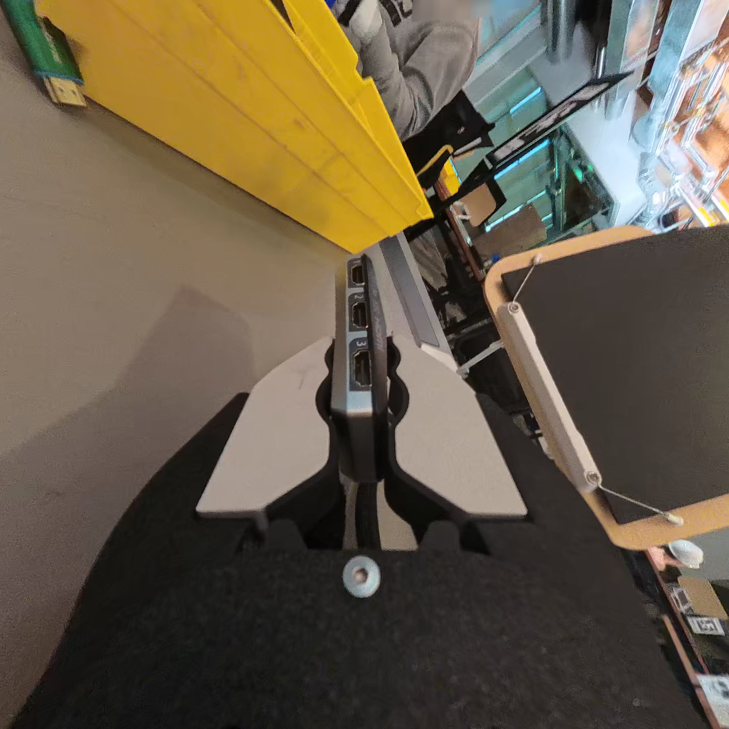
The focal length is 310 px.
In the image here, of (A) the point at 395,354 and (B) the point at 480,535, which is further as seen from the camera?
(A) the point at 395,354

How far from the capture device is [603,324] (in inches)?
13.70

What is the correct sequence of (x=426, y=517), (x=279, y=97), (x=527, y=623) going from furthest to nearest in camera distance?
(x=279, y=97), (x=426, y=517), (x=527, y=623)

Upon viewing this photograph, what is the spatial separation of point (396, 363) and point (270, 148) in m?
0.198

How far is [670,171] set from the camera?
3634mm

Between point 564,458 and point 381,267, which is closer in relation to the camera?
point 564,458

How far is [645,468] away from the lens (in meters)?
0.302

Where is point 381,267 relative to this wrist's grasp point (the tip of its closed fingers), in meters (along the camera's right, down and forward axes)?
(0.025, -0.133, 0.308)

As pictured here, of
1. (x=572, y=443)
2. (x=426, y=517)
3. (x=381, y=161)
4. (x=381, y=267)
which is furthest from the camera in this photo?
(x=381, y=267)

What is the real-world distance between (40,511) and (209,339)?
94mm

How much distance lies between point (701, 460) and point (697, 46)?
15.224 ft

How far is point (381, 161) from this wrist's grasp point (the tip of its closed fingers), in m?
0.186

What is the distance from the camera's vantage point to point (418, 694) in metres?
0.038

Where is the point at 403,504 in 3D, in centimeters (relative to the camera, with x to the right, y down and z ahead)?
(0.9, 3.3, 7.3)

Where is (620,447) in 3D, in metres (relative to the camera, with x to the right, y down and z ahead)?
(0.258, 0.084, 0.308)

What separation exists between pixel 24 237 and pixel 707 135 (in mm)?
6209

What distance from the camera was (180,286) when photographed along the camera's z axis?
165mm

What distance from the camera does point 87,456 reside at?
10.8 centimetres

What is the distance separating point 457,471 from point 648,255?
0.474m

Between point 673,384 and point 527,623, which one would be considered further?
point 673,384

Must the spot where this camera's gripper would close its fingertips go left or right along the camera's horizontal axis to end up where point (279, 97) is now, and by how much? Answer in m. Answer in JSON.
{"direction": "left", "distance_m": 0.050}

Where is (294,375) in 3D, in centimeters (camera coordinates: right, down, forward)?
(-2.3, 0.4, 10.1)

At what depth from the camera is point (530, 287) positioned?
363mm

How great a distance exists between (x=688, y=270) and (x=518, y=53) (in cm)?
671.8

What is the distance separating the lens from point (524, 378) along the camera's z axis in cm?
34.7

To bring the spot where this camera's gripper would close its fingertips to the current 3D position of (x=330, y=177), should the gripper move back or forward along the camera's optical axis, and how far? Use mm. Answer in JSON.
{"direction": "forward", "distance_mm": 109}

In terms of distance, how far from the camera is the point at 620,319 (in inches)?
13.76
